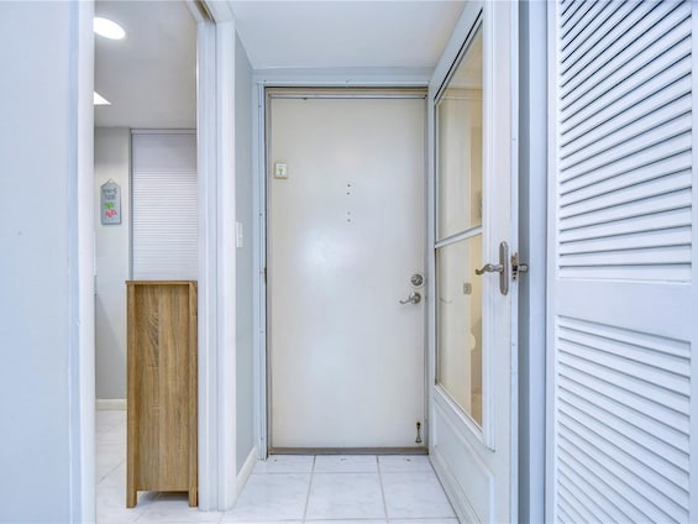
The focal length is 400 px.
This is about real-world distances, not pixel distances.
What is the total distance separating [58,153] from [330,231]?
1705 millimetres

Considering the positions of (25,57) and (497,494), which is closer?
(25,57)

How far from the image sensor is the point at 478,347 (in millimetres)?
1507

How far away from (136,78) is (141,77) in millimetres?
38

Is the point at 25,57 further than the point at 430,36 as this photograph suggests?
No

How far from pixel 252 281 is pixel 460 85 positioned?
146cm

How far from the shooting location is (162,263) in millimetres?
3235

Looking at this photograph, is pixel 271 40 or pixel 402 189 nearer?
pixel 271 40

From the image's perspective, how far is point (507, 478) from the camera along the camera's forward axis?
1.17 meters

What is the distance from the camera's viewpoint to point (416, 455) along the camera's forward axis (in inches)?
92.2

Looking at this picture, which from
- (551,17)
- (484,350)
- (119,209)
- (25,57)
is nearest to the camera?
(25,57)

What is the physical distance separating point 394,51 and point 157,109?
5.84 ft

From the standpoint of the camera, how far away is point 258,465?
88.1 inches

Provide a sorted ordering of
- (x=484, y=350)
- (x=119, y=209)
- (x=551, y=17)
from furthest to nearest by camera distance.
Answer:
(x=119, y=209)
(x=484, y=350)
(x=551, y=17)

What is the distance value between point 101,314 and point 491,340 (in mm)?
3043

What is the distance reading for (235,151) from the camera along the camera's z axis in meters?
1.93

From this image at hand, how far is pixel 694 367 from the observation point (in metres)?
0.63

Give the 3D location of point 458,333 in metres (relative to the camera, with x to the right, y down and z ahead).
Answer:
(0.50, 0.32, 1.83)

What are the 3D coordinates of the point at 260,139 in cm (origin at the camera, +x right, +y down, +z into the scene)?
(-51, -71, 233)

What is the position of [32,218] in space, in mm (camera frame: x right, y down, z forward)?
(-571, -79, 739)

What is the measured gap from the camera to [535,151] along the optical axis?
1141 millimetres

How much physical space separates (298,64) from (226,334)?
5.12 feet

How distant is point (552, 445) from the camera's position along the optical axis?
1.03 metres
